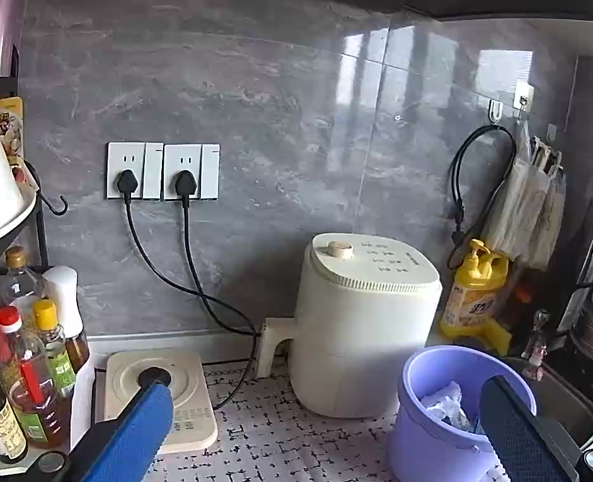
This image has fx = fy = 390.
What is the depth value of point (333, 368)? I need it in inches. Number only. 21.3
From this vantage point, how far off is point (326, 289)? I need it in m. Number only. 0.521
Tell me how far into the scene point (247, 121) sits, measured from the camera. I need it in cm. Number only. 58.3
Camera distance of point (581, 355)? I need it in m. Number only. 0.685
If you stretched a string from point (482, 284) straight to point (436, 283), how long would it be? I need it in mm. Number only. 330
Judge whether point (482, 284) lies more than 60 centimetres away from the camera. yes
